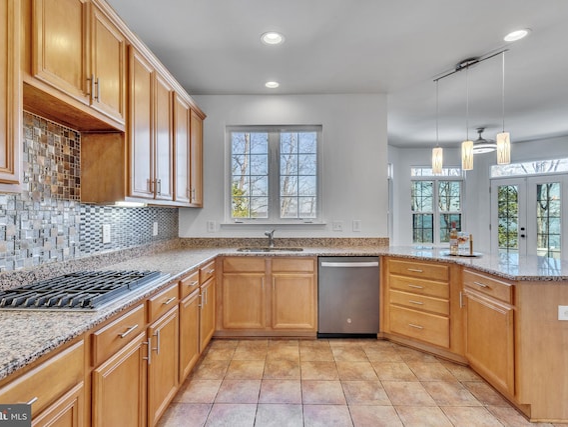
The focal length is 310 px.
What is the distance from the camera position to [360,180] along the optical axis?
3.52 m

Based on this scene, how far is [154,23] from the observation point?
2.19 m

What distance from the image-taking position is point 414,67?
9.57 ft

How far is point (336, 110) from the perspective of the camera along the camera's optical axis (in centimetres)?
352

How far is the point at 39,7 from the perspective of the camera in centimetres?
124

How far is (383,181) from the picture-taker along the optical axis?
3.52m

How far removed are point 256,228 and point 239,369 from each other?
152 centimetres

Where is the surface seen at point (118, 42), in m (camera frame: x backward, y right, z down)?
(-1.80, -0.97, -0.99)

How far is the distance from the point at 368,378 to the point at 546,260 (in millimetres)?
1607

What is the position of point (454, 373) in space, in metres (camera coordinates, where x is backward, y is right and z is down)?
(-2.39, 1.30, 1.22)

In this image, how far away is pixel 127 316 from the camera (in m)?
1.35

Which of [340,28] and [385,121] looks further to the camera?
[385,121]

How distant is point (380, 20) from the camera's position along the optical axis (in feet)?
7.13

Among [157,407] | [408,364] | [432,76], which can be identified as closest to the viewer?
[157,407]

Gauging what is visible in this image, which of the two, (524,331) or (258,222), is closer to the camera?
(524,331)

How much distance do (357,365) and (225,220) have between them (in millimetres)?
1983

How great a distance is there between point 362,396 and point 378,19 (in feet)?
8.42

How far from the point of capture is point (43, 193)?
167 cm

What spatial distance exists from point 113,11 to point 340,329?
9.71 ft

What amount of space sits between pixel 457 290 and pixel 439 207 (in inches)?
168

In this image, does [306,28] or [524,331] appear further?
[306,28]

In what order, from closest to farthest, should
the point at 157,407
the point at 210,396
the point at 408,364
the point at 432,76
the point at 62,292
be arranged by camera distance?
1. the point at 62,292
2. the point at 157,407
3. the point at 210,396
4. the point at 408,364
5. the point at 432,76

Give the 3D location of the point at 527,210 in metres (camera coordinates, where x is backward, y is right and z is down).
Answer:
(-5.83, 4.54, -0.06)
